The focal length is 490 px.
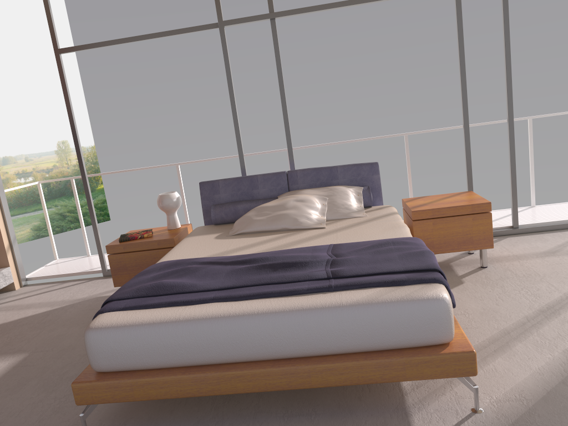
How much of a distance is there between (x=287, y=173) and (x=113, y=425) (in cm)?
262

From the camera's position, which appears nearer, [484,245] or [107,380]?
[107,380]

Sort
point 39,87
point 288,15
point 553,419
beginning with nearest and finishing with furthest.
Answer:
point 553,419
point 288,15
point 39,87

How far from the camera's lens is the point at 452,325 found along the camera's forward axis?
2.29 metres

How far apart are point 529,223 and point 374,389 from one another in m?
3.18

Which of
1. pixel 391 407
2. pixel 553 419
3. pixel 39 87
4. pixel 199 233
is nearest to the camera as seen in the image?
pixel 553 419

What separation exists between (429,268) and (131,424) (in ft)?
5.75

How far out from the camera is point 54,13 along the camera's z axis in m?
21.6

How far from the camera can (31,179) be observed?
2124 cm

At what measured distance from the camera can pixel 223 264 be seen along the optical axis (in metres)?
3.08

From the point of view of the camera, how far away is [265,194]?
15.0 ft

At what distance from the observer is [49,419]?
8.95 feet

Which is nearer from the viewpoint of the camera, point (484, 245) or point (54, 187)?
point (484, 245)

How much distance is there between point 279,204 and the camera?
4.06 metres

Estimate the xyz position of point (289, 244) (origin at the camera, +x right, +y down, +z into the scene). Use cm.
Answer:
(4, 22, 349)

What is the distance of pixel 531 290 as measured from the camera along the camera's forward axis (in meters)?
3.53

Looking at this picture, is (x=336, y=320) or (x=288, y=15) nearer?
(x=336, y=320)

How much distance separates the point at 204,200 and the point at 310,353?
2.56 metres

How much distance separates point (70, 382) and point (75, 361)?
30 cm

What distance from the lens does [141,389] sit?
7.94ft

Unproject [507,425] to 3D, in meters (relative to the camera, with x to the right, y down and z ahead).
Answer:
(0.98, 0.94, 2.17)

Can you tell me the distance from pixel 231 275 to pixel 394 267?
0.93 meters

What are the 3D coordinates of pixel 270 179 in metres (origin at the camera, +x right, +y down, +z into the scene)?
(-0.12, -0.31, 4.55)
